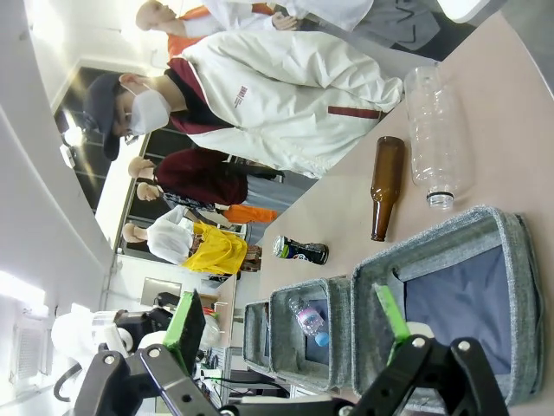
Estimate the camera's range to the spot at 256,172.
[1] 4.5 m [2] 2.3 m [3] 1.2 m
2
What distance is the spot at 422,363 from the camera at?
0.1 m
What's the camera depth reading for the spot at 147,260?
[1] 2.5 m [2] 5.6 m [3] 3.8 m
2
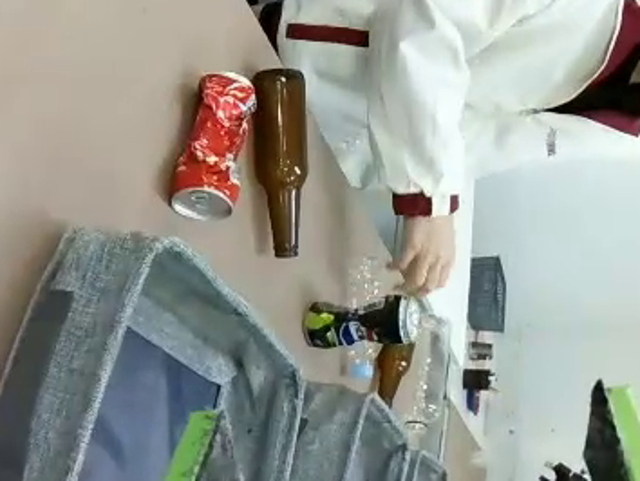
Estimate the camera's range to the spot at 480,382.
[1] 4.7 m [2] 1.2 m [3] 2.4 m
3
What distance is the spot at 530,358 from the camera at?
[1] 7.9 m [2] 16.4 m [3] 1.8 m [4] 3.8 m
4
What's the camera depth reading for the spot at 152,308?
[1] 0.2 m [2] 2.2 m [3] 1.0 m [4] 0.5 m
4
